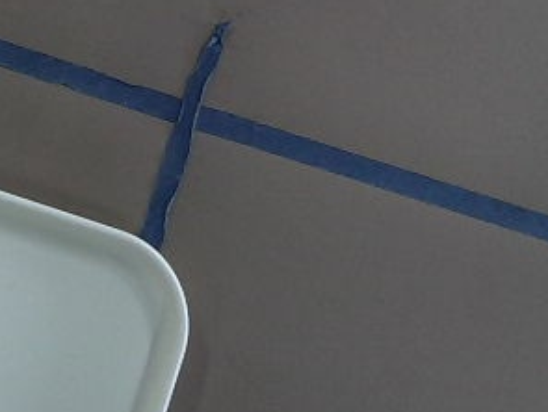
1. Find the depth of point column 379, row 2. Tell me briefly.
In camera coordinates, point column 379, row 2 has a depth of 34.6cm.
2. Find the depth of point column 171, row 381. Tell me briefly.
In camera coordinates, point column 171, row 381 has a depth of 31.2cm.
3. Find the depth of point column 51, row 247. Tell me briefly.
In camera coordinates, point column 51, row 247 has a depth of 30.9cm.
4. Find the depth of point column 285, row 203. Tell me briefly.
In camera coordinates, point column 285, row 203 has a depth of 33.4cm.
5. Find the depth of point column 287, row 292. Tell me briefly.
In camera coordinates, point column 287, row 292 has a depth of 33.3cm.
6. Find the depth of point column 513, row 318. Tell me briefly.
In camera coordinates, point column 513, row 318 has a depth of 35.4cm.
